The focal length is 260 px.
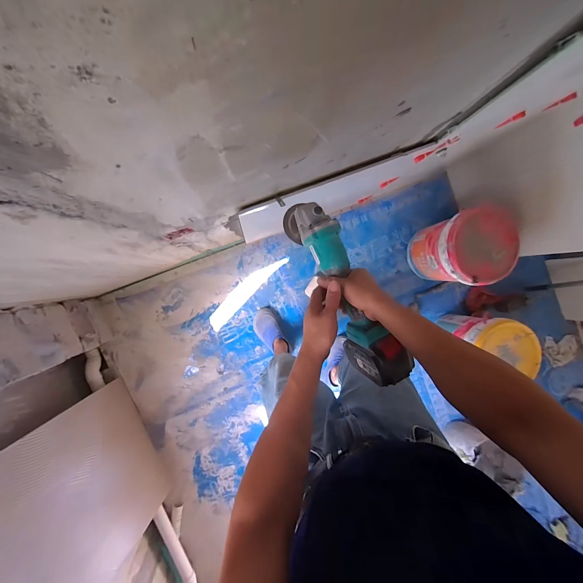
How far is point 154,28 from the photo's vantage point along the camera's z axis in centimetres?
18.8

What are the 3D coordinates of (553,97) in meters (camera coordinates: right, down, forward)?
(0.830, -0.615, 0.834)

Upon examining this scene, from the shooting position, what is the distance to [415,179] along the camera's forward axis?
1232 millimetres

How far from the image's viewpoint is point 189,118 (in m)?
0.293

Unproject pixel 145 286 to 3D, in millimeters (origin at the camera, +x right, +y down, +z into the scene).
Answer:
(-672, -24, 1212)

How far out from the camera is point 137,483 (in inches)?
42.39

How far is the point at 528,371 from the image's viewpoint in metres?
1.133

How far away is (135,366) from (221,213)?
0.922 metres

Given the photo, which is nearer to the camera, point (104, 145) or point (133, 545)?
point (104, 145)

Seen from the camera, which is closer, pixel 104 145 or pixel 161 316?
pixel 104 145

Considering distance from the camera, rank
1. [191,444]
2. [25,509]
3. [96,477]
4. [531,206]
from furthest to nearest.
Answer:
[191,444] > [531,206] > [96,477] > [25,509]

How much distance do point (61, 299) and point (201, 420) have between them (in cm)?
77.2

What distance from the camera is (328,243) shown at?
0.487 metres

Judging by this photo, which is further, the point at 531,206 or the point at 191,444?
the point at 191,444

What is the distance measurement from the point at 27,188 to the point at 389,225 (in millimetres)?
1320

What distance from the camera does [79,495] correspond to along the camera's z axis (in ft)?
2.910

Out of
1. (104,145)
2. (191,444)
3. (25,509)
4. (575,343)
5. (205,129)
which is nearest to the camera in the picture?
(104,145)

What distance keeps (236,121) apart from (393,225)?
1.162 meters

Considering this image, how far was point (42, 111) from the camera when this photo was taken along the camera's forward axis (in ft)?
0.714

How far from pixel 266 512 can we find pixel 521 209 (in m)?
1.387

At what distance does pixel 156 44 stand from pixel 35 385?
1.211 metres

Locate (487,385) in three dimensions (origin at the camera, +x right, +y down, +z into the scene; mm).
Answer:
(253, 121, 339)

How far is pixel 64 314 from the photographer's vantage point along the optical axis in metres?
0.966
